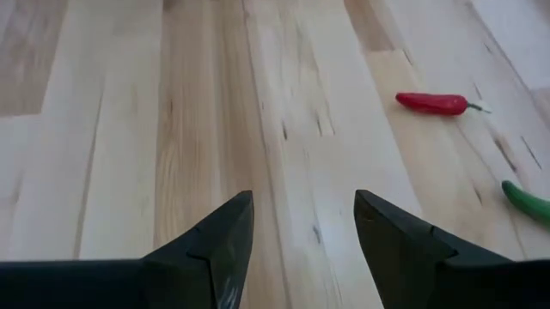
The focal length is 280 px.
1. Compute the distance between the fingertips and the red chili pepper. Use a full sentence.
Right now, the red chili pepper is 0.163 meters from the gripper tips.
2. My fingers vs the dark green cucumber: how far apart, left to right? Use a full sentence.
Taken left-right from the claw, the dark green cucumber is located 0.152 meters right.
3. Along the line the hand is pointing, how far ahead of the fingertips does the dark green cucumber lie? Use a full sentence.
The approach depth from the fingertips to the dark green cucumber is about 0.062 meters.
